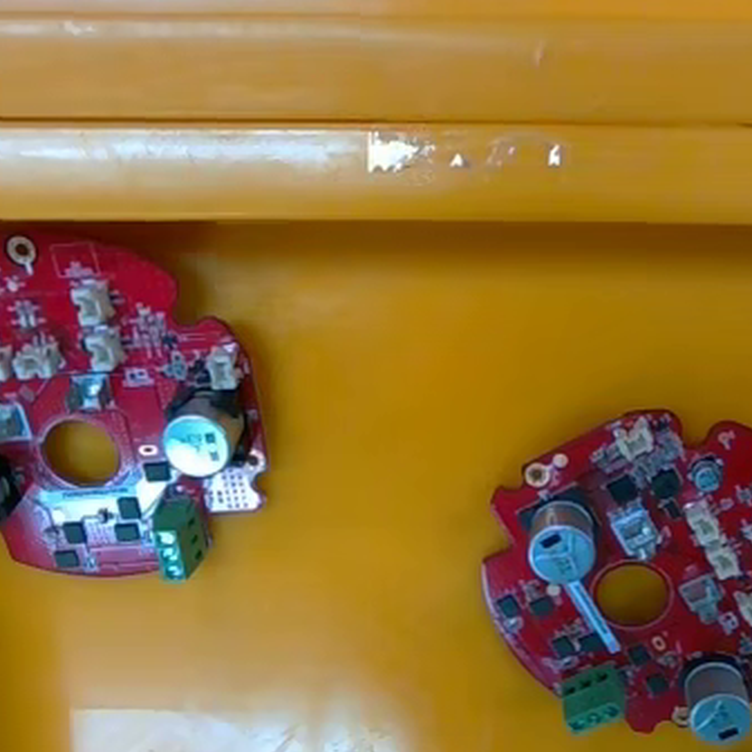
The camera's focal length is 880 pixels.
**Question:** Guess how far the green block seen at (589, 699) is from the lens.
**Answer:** 23 cm

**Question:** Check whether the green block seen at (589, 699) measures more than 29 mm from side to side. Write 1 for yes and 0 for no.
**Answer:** 0

